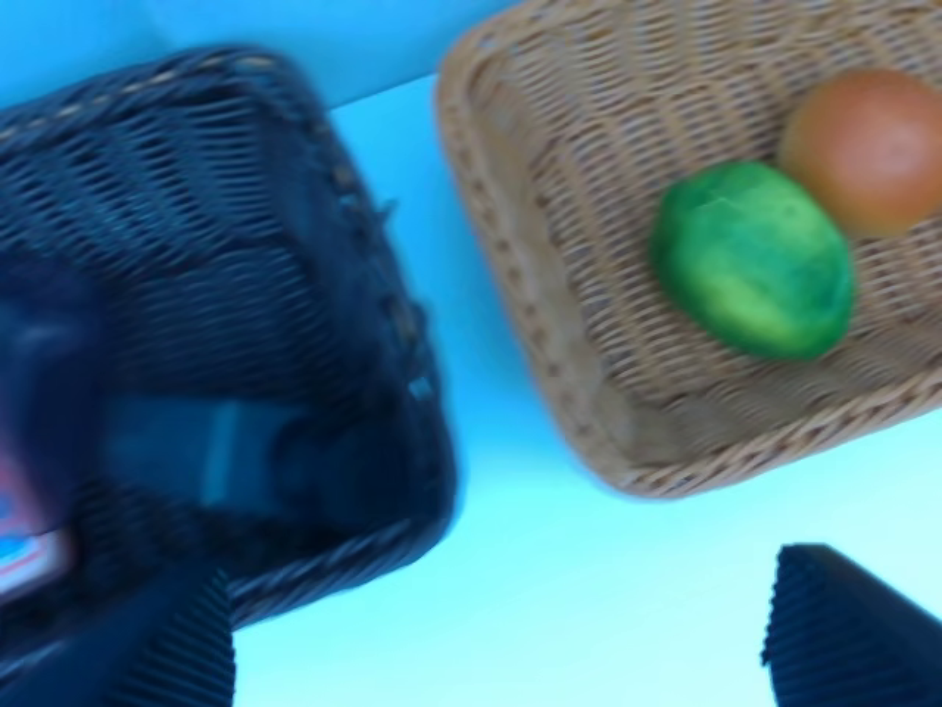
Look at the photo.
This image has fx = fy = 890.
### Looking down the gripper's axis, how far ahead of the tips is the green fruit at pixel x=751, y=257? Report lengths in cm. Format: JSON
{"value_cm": 20.6}

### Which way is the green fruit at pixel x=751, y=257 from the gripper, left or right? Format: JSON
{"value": "right"}

